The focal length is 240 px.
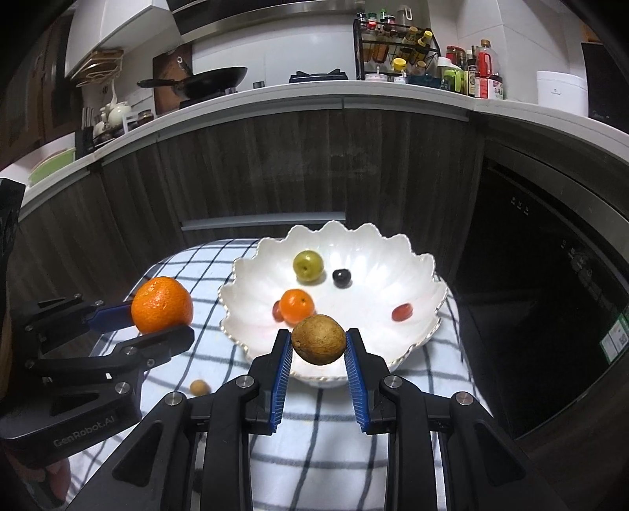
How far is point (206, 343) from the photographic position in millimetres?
305

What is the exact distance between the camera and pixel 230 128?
569 mm

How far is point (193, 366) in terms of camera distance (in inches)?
10.78

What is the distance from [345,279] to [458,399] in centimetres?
29.9

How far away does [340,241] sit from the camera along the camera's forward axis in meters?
0.408

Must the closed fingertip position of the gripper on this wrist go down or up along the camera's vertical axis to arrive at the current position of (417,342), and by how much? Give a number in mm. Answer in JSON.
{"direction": "down", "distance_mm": 33}

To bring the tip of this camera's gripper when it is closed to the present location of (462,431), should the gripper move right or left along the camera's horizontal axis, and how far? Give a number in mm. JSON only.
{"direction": "right", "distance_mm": 41}

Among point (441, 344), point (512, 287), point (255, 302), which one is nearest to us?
point (441, 344)

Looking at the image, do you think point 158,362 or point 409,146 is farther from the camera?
point 409,146

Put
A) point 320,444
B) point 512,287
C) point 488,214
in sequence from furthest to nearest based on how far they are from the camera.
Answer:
point 488,214 → point 512,287 → point 320,444

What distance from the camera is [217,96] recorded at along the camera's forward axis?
66.2cm

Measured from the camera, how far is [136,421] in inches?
2.49

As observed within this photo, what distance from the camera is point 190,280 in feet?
1.371

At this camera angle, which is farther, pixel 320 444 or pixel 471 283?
pixel 471 283

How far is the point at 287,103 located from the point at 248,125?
0.124 metres

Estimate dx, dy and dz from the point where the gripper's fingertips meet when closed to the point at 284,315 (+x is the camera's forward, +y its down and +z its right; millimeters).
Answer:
(176, 19, -43)

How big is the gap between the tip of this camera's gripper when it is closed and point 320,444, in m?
0.149

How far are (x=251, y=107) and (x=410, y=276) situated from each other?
0.583m

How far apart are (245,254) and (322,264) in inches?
7.26

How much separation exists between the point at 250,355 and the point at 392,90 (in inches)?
24.94

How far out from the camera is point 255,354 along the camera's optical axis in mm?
231

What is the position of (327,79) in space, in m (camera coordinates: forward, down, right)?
(0.618, -0.637, 0.034)

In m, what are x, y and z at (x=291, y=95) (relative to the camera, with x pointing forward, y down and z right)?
(0.490, -0.440, -0.063)

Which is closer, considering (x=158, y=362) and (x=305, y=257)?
(x=158, y=362)

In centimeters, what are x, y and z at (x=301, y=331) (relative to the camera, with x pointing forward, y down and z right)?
(11.2, 2.8, -0.7)

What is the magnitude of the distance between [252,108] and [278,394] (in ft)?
2.236

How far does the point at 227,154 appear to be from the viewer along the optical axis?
0.618 meters
